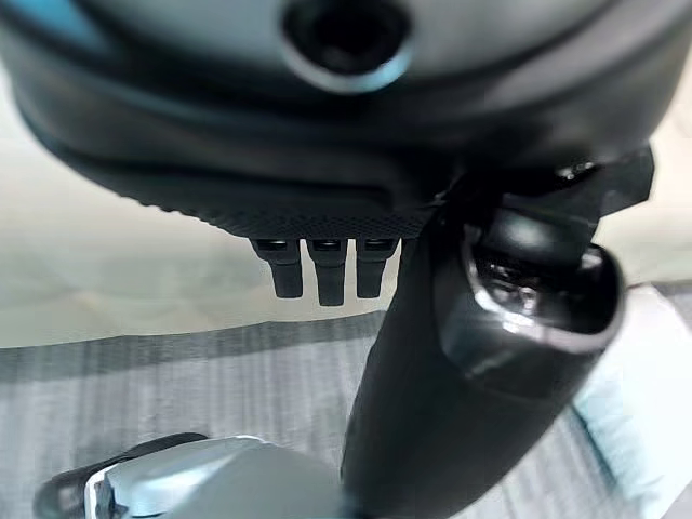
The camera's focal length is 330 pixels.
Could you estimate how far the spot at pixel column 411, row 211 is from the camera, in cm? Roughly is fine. The spot at pixel column 411, row 211 sits about 7 centimetres away.
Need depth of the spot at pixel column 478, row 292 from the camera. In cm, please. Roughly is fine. 6 centimetres or so.
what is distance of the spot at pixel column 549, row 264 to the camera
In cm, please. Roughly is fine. Estimated at 6 centimetres.
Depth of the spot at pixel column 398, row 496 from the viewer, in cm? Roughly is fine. 9 centimetres, roughly.
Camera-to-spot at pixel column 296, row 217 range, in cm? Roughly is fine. About 8 centimetres from the camera.
